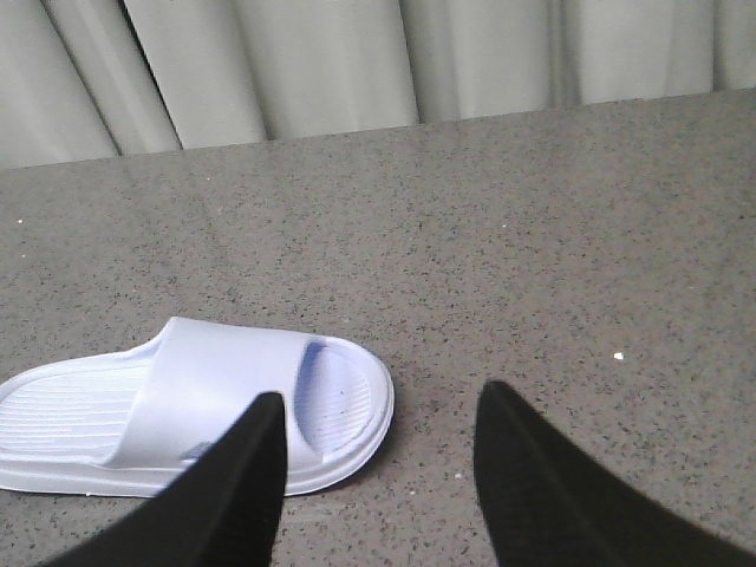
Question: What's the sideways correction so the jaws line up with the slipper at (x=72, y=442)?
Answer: left by 16.5 centimetres

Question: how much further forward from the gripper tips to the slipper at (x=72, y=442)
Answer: around 16.6 centimetres

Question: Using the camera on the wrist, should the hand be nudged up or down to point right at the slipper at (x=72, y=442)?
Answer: down

